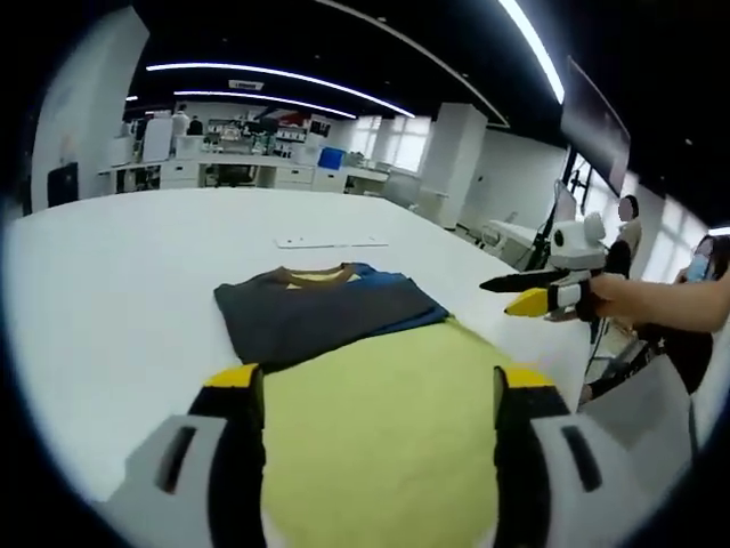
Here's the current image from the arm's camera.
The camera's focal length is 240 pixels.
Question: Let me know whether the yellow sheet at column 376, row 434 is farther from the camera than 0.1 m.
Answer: Yep.

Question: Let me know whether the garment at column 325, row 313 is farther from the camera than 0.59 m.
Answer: Nope.

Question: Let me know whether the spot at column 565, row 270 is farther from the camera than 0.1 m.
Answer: Yep.

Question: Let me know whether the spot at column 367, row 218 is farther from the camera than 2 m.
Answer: Nope.

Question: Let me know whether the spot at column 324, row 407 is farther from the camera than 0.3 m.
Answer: Nope.

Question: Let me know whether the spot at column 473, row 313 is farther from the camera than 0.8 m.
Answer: Nope.

